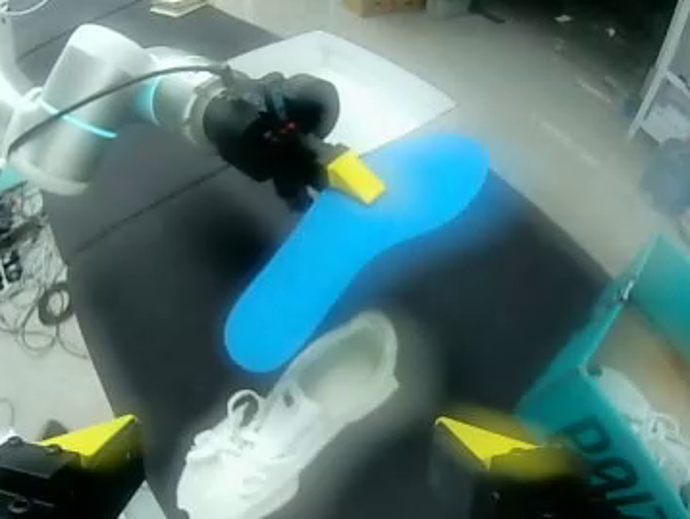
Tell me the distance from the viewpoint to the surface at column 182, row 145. The surface at column 182, row 145 sits about 697 millimetres away.
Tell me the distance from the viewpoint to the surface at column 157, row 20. The surface at column 157, row 20 sits about 1104 millimetres away.
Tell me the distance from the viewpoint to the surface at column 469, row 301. The surface at column 469, row 301 sits about 540 millimetres away.
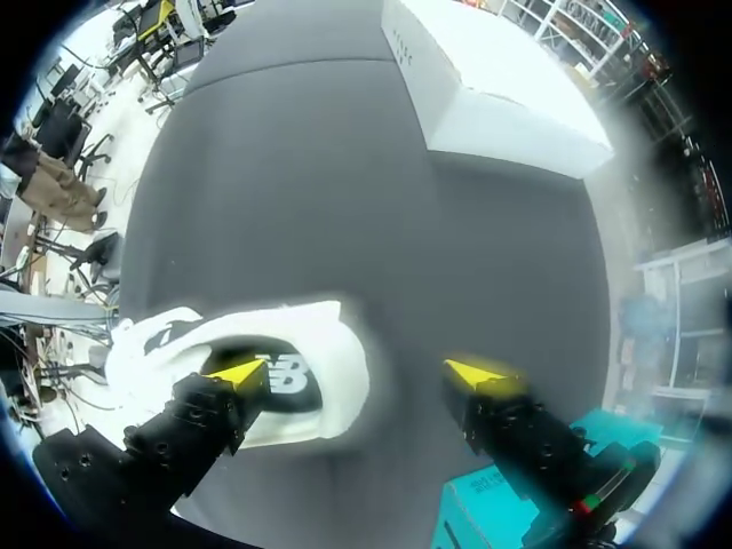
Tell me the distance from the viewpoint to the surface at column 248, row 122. The surface at column 248, row 122 sits about 234 millimetres away.
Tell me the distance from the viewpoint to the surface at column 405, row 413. The surface at column 405, row 413 sits about 195 millimetres away.
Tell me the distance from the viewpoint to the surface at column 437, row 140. The surface at column 437, row 140 sits about 219 millimetres away.
